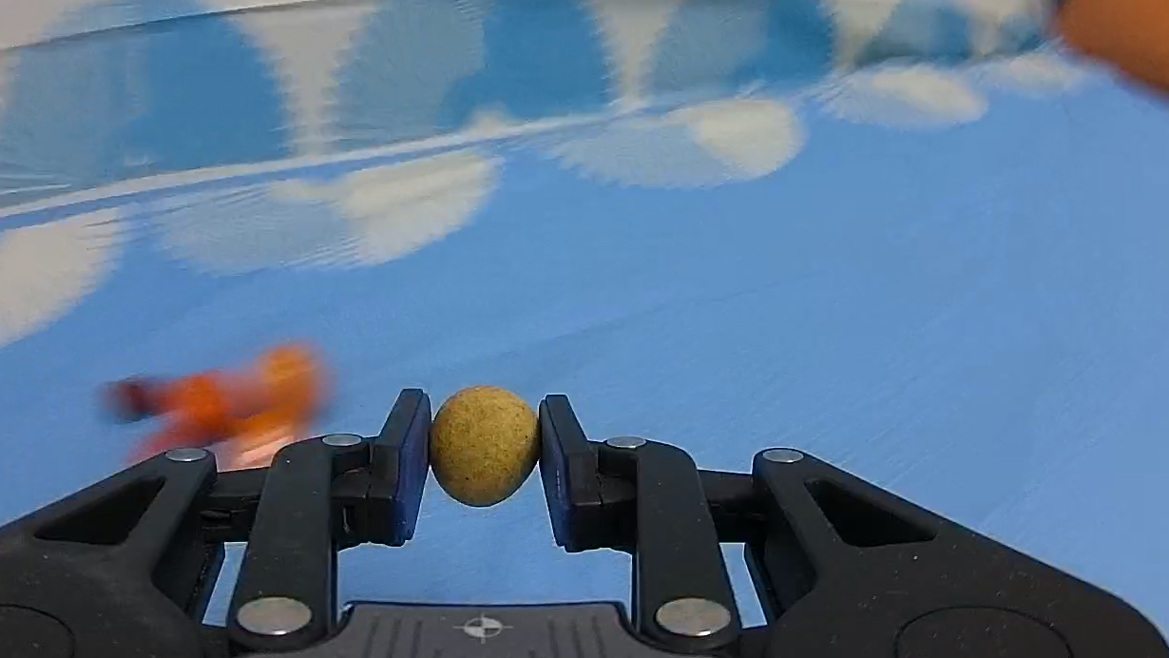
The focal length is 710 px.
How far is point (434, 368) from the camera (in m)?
0.365
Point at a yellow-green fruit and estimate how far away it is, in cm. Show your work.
Position in the image: (483, 439)
Endpoints: (484, 387), (484, 506)
Span in the image = 506 - 387 = 119 px
Physical span ≈ 2.3 cm
Depth = focal length × physical span / span in the image = 710 × 2.3 / 119 = 13.7 cm
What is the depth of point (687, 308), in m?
0.397
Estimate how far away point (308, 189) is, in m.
0.555
